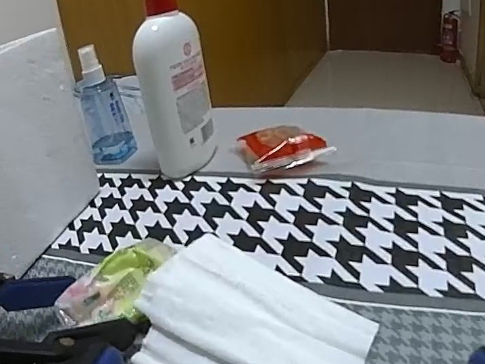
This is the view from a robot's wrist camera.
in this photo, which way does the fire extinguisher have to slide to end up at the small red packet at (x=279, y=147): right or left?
left
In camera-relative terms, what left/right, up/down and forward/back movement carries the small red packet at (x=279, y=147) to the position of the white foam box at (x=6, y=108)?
left: 7.7 inches / up: 0.8 inches / back: 4.0 inches
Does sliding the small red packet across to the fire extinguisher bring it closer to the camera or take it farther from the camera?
farther
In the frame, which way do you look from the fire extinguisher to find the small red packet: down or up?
down
